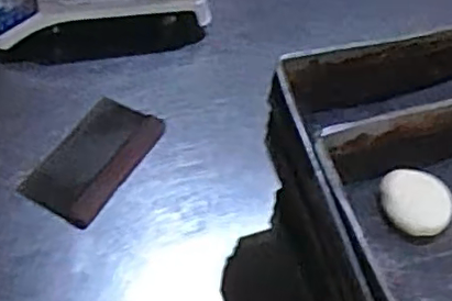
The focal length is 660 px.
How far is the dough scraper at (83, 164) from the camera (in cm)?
90.9
